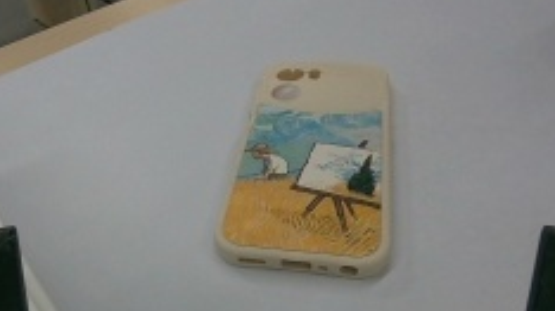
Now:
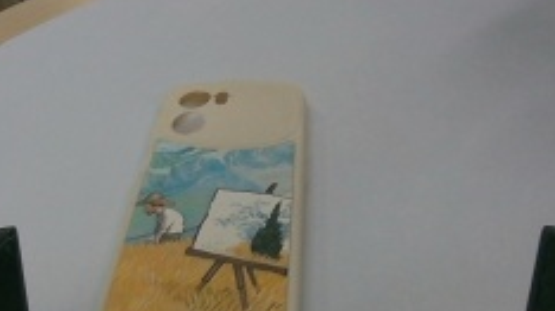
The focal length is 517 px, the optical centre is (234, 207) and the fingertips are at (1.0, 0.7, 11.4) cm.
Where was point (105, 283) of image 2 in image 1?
[221, 208]
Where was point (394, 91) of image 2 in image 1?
[469, 77]
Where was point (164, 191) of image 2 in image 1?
[269, 142]
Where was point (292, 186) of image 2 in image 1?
[381, 143]
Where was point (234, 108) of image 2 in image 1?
[326, 82]
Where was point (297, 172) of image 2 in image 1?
[385, 133]
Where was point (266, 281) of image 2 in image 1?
[362, 212]
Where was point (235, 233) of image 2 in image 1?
[334, 176]
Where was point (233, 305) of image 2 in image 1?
[335, 228]
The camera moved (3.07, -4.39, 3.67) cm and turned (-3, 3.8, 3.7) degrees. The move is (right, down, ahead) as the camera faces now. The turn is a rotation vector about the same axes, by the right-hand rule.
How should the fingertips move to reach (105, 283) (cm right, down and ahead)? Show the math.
Match in image 1: (221, 208)
Lens distortion: small
With the camera's turn undone = (221, 208) rotated by (3, -3.8, -3.7) degrees = (186, 183)
Shift in y = 183 - 283 = -100 px
Pixels from centre = 183 - 207 = -24 px
Depth = (focal length × move down - pixels from centre × move ahead) / shift = (517 × (-4.39) - (-24) × 3.67) / (-100) = (-2269.63 - (-88.08)) / (-100) = -2181.55 / (-100) = 21.8 cm
Right of the camera = (x - centre x) × depth / focal length = (105 - 234) × 21.8 / 517 = -5.4 cm
Down from the camera = (y - centre y) × depth / focal length = (283 - 207) × 21.8 / 517 = 3.2 cm
Offset = (right, down, depth) - fingertips = (-5.4, 3.2, 21.8) - (1.0, 0.7, 11.4) = (-6.4, 2.5, 10.4) cm
Between the fingers? no
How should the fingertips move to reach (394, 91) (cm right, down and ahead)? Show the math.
Match in image 1: (469, 77)
Lens distortion: small
With the camera's turn undone = (469, 77) rotated by (3, -3.8, -3.7) degrees = (422, 38)
Shift in y = 38 - 91 = -53 px
Pixels from centre = 38 - 207 = -169 px
Depth = (focal length × move down - pixels from centre × move ahead) / shift = (517 × (-4.39) - (-169) × 3.67) / (-53) = (-2269.63 - (-620.23)) / (-53) = -1649.4 / (-53) = 31.1 cm
Right of the camera = (x - centre x) × depth / focal length = (394 - 234) × 31.1 / 517 = 9.6 cm
Down from the camera = (y - centre y) × depth / focal length = (91 - 207) × 31.1 / 517 = -7.0 cm
Offset = (right, down, depth) - fingertips = (9.6, -7.0, 31.1) - (1.0, 0.7, 11.4) = (8.6, -7.7, 19.7) cm
Between the fingers? no
